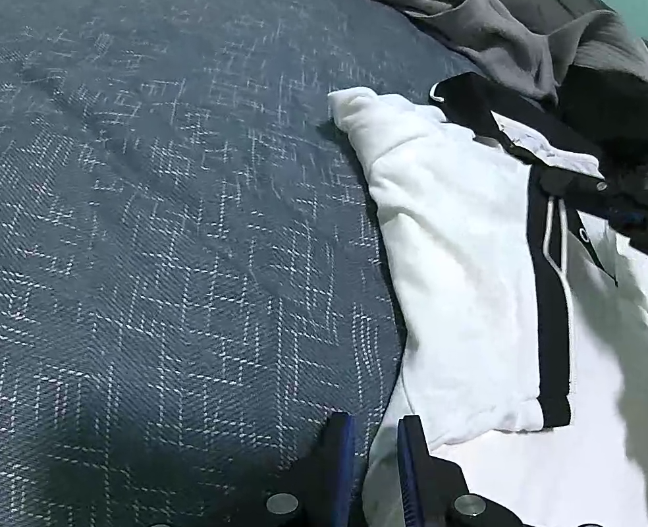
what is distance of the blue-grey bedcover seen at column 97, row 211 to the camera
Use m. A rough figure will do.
It's roughly 0.12 m from the lens.
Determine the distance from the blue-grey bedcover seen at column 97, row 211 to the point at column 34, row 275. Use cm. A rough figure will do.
That's roughly 3 cm.
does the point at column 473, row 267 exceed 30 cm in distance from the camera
no
